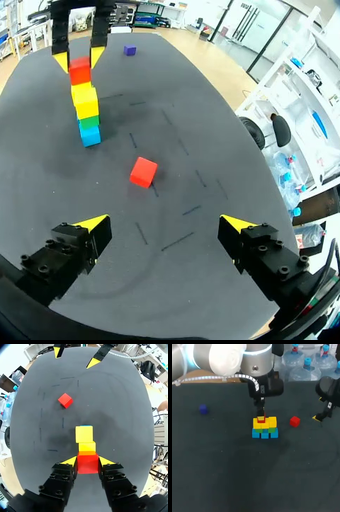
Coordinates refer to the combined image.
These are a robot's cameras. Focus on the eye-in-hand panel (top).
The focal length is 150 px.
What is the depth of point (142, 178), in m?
0.199
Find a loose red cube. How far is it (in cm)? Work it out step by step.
Position in the image: (144, 173)
Endpoints: (132, 168), (154, 176)
Apparent span = √((154 - 132)² + (176 - 168)²) = 23 px
Physical span ≈ 3.2 cm
Depth = focal length · physical span / apparent span = 150 · 3.2 / 23 = 20.9 cm
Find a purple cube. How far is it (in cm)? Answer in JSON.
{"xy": [130, 50], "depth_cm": 35.9}
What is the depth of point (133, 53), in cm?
37.4
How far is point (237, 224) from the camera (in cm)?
8.6
